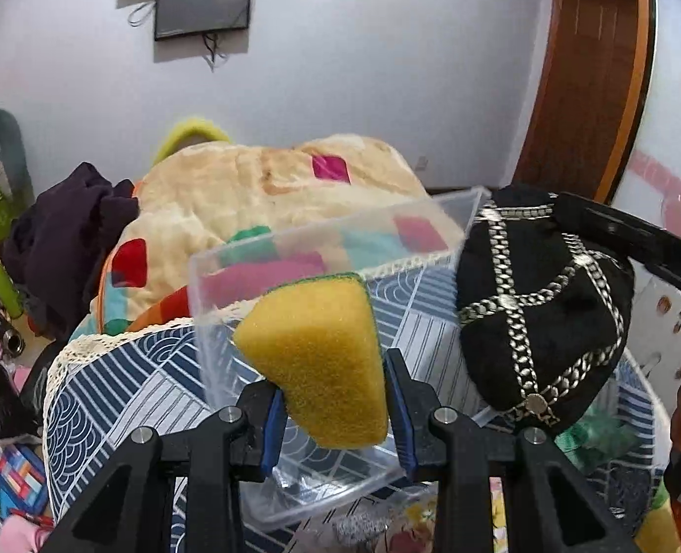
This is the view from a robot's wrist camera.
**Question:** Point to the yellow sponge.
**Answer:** (320,358)

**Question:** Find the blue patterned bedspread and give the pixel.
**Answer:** (142,387)

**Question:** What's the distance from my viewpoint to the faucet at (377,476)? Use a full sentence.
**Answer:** I don't see a faucet.

